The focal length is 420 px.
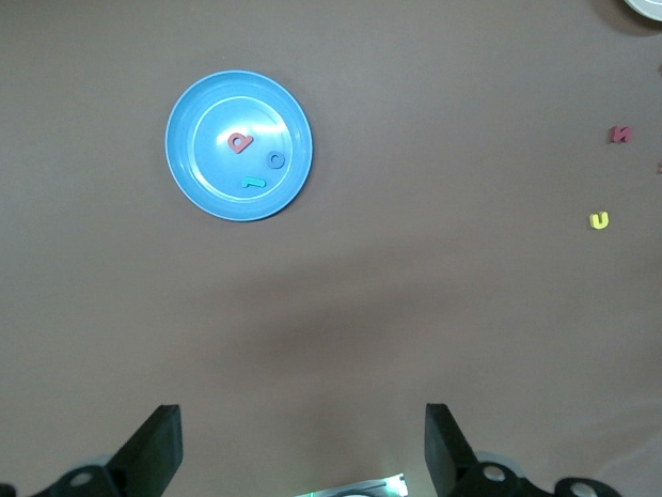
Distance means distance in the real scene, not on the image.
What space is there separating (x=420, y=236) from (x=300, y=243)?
7.01 inches

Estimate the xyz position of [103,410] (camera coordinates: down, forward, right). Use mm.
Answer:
(258, 647, -362)

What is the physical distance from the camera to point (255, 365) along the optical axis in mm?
643

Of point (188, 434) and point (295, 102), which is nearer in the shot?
point (295, 102)

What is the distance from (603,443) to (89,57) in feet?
3.270

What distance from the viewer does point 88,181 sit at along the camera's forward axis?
22.96 inches

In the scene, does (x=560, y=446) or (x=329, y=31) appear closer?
(x=329, y=31)

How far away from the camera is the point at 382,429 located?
26.51 inches

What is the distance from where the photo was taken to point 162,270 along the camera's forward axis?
0.611 metres

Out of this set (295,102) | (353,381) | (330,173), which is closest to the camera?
(295,102)

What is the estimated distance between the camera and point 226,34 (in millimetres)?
557

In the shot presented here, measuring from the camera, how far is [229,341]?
635 mm

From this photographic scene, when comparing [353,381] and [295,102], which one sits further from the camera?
[353,381]

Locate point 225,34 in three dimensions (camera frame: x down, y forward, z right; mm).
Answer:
(-286, 556, -141)

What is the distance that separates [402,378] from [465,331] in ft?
0.410

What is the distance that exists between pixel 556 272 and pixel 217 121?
0.553 meters

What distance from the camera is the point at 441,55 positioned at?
573mm

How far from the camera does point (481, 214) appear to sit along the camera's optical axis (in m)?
0.616

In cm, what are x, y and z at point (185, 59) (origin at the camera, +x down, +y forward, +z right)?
(-25.5, 56.0, -19.7)

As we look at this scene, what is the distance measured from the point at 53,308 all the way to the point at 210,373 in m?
0.253

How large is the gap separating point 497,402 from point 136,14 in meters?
0.783

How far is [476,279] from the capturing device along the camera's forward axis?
0.634 m

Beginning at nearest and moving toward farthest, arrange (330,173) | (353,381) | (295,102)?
(295,102), (330,173), (353,381)
